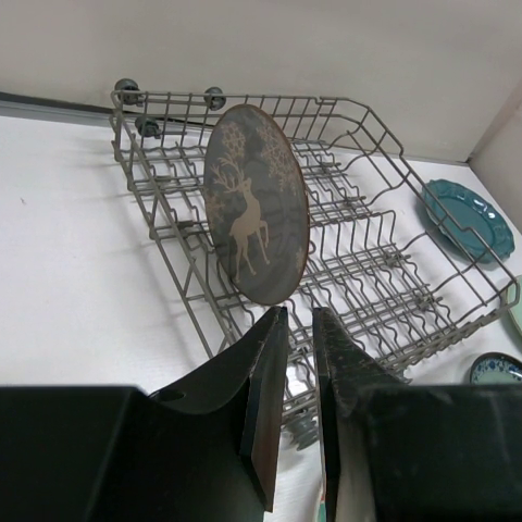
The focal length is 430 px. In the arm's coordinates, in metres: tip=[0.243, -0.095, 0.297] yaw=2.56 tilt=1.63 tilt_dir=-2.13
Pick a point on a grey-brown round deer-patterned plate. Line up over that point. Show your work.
Grey-brown round deer-patterned plate: pixel (258, 212)
Going straight down, the gripper lands at: (176, 508)
Offset right in the image ≈ 0.013 m
Offset up in the image ≈ 0.246 m
Image right, in the arm's axes = (cos(yaw), sin(yaw)) = (cos(2.56), sin(2.56)) = (-0.836, 0.549)
Image up, in the arm's axes = (-sin(yaw), cos(yaw)) = (-0.549, -0.836)
Move = offset right · image right + offset up · image up = 0.013 · (-0.836, 0.549) + 0.246 · (-0.549, -0.836) = (-0.146, -0.199) m
Goal = tip + move = (0.243, -0.095) + (-0.146, -0.199) = (0.097, -0.294) m
Distance to move = √((-0.146)² + (-0.199)²) = 0.247 m
Lined up before the move (within 0.02 m)? 0.247 ≥ 0.02, so no
